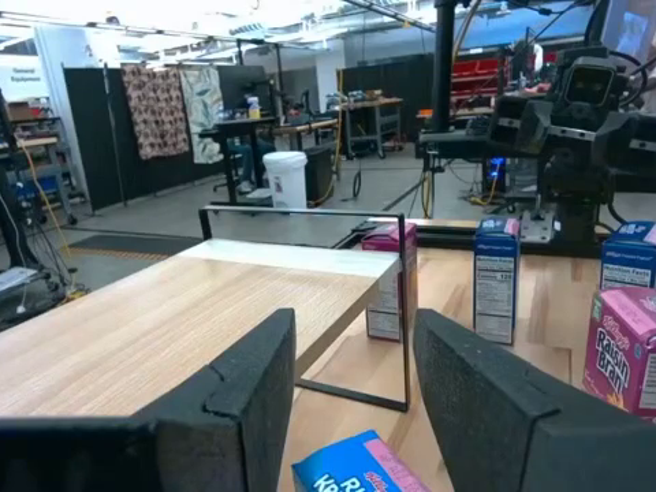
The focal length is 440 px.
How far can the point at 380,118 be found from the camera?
18.038 ft

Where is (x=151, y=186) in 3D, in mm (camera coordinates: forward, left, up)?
(5387, 2180, 732)

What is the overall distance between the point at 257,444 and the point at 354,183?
16.457 feet

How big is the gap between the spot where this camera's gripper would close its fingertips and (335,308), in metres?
0.161

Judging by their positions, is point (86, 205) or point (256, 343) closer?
point (256, 343)

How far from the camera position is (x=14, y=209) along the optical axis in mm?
2851

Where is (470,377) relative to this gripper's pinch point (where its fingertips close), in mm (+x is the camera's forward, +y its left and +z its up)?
(-34, -17, -2)

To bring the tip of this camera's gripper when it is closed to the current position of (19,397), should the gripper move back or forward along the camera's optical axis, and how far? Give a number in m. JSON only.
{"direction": "forward", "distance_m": 0.098}

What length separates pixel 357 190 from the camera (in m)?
4.809

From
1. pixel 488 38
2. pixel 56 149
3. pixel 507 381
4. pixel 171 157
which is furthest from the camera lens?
pixel 171 157

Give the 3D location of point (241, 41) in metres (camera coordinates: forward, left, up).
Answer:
(5.136, 1.013, 2.382)

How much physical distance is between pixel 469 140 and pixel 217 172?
17.133 ft

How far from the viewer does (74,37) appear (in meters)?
4.613

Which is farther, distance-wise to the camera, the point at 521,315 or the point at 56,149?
the point at 56,149

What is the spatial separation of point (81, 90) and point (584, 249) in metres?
5.289

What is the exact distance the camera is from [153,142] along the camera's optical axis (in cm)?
526.2

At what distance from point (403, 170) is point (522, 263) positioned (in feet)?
15.899

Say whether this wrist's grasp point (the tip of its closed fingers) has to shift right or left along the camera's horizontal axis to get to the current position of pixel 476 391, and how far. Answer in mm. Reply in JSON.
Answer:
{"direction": "right", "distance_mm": 17}

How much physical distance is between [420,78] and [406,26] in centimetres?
61.0

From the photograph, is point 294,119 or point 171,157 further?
point 171,157

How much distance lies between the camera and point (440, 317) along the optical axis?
98 mm

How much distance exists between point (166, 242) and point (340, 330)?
3763 millimetres

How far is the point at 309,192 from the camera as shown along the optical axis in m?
4.676

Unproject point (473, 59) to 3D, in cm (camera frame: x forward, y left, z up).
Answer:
(380.2, -123.8, 158.9)

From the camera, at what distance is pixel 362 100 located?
530.4 centimetres

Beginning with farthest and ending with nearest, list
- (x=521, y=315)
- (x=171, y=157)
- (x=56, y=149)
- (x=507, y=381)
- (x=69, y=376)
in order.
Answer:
(x=171, y=157) > (x=56, y=149) > (x=521, y=315) > (x=69, y=376) > (x=507, y=381)

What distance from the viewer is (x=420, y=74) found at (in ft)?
17.810
